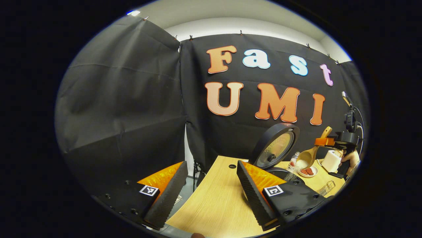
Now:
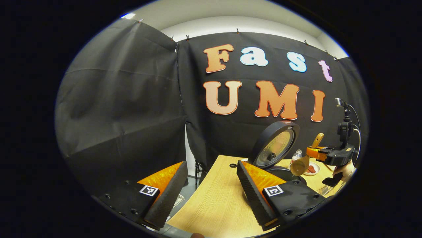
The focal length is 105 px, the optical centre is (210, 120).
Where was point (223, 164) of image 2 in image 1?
[222, 165]
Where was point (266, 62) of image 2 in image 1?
[268, 64]
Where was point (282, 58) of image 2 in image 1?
[284, 61]
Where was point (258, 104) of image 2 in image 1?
[259, 106]
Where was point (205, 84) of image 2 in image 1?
[206, 85]
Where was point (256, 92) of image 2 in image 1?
[257, 94]
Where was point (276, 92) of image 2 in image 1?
[277, 94]
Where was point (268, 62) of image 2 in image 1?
[270, 65]
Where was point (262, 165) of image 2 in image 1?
[262, 166]
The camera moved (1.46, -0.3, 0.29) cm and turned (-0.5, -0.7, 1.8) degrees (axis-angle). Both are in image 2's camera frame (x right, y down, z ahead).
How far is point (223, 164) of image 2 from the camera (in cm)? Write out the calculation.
In image 1: (222, 165)
Lens distortion: too large to triangulate
Depth by eye ≈ 72.7 cm
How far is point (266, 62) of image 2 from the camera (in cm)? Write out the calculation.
In image 1: (268, 64)
Lens distortion: too large to triangulate
Depth by eye ≈ 63.3 cm
